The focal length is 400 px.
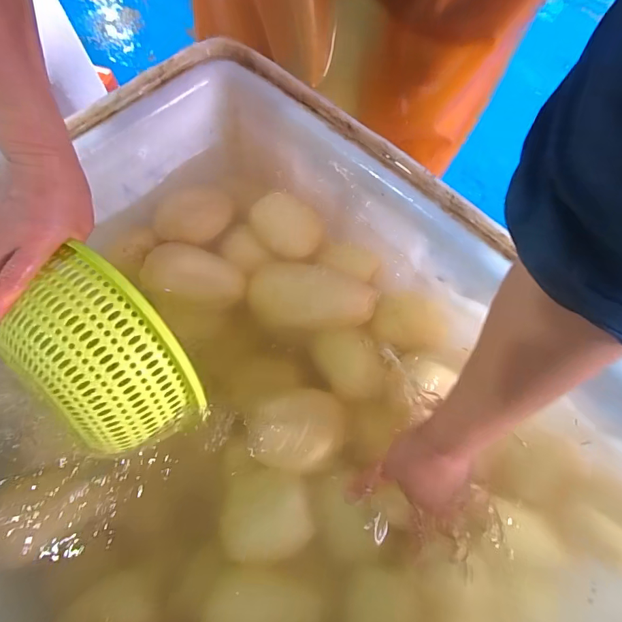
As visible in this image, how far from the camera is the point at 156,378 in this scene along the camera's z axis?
1.179ft

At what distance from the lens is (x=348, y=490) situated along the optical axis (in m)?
0.39

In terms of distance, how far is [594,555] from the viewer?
0.38 meters

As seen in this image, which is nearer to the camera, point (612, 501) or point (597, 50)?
point (597, 50)

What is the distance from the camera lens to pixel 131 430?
1.199 ft

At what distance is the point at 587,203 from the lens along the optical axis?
0.18 meters

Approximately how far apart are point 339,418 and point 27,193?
362 millimetres

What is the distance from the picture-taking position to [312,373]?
455 millimetres

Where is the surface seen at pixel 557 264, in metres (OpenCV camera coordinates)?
(0.124, -0.023, 0.200)

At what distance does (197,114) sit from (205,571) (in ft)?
1.68

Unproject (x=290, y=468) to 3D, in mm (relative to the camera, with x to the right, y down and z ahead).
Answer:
(-21, 160, 404)

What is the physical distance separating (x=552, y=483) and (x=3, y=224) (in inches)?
22.83

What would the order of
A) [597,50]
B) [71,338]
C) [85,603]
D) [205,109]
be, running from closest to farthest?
[597,50] → [71,338] → [85,603] → [205,109]

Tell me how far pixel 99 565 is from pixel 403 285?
0.45 metres

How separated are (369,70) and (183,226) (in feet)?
0.97

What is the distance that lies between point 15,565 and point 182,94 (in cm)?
50.5

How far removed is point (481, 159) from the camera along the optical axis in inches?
22.33

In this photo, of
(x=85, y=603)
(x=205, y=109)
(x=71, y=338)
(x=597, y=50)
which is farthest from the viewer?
(x=205, y=109)

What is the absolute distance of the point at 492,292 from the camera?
0.38 m

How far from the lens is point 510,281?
0.26 m

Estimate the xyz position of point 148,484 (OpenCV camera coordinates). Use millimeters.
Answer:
(-183, 196, 448)

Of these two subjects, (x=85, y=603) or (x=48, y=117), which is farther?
(x=85, y=603)

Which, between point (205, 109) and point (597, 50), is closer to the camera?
point (597, 50)
